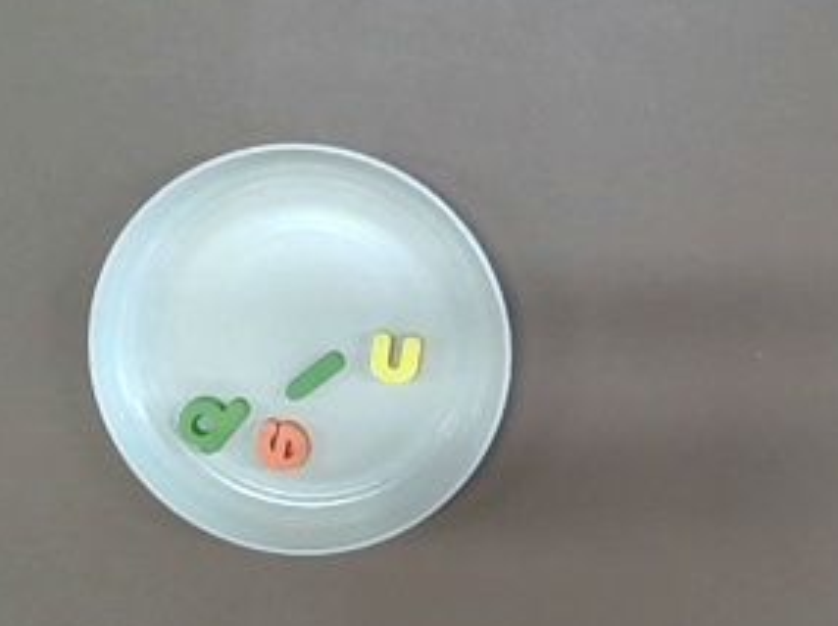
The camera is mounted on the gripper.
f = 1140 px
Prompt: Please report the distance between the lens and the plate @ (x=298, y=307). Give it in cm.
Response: 55.3

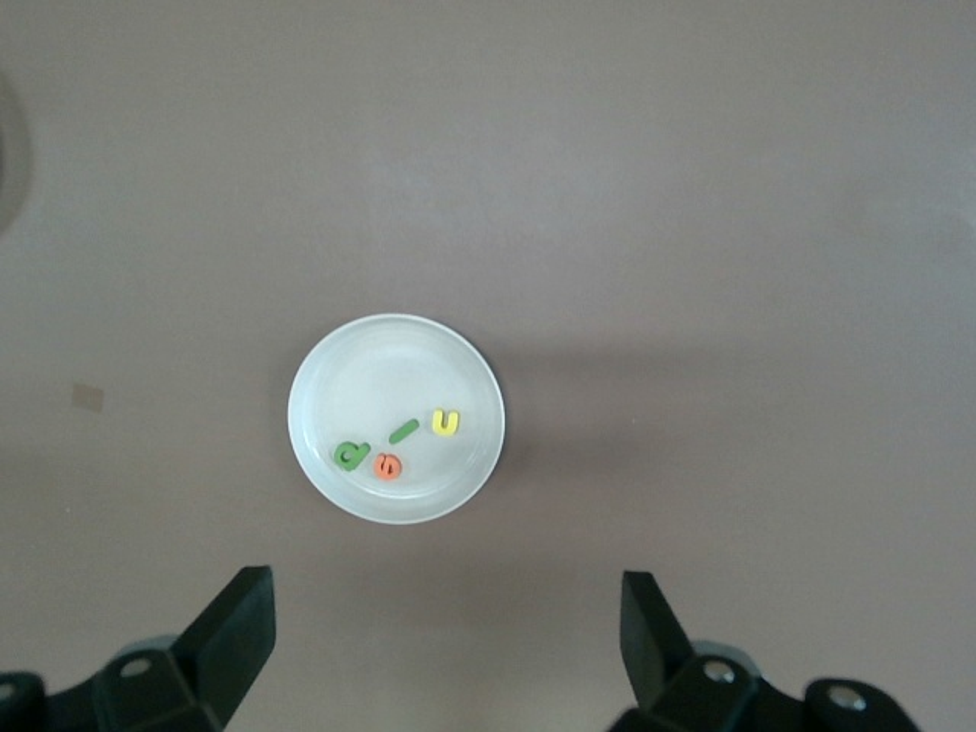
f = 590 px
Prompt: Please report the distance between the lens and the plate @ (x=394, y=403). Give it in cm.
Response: 55.8

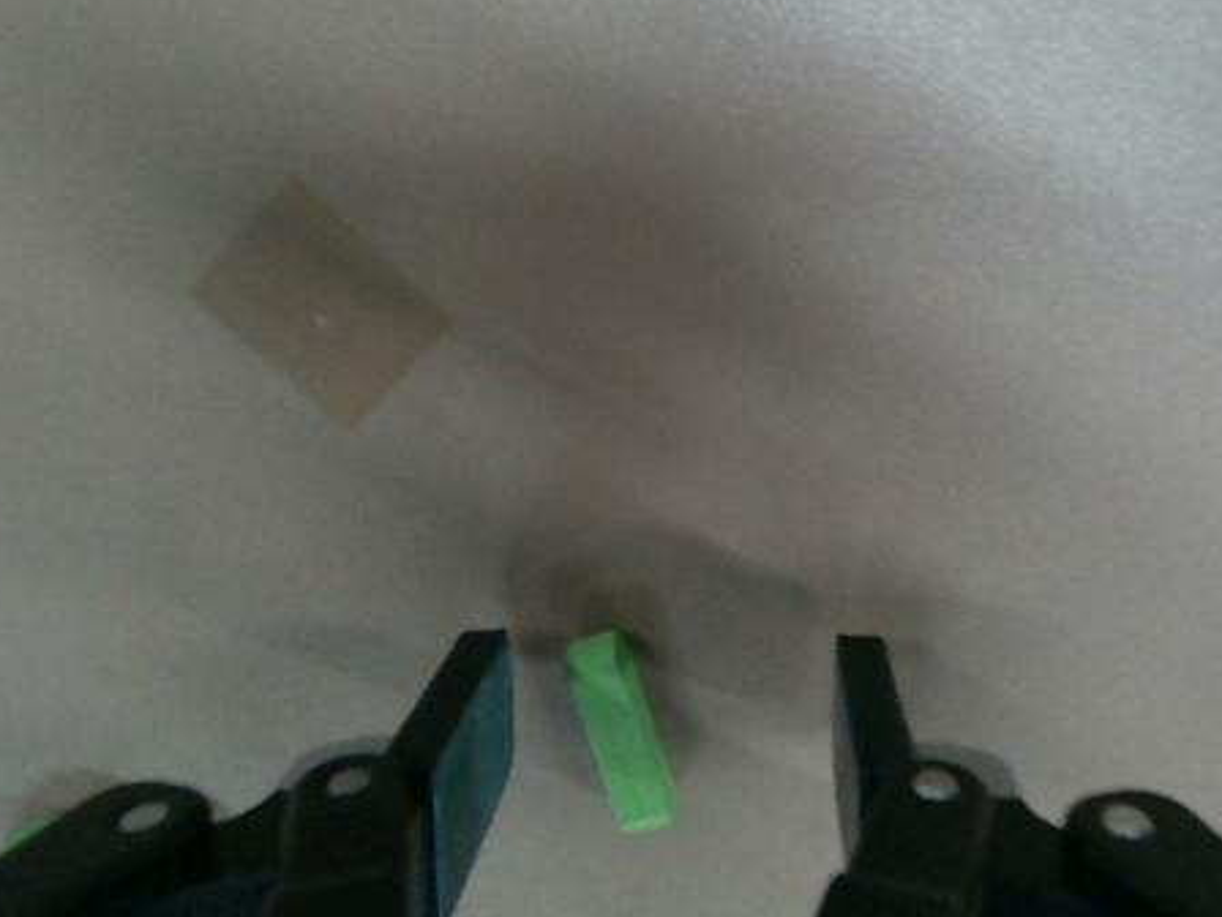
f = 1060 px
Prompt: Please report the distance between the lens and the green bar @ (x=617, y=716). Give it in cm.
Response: 15.7

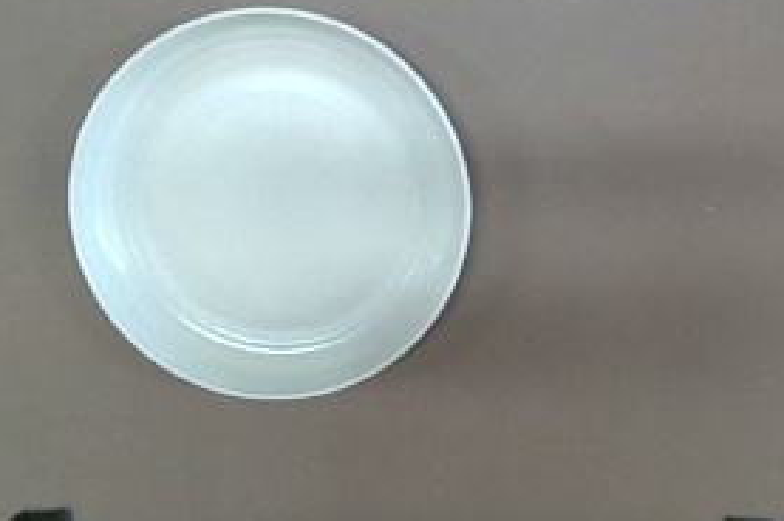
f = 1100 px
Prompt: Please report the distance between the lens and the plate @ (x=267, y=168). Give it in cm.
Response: 56.0

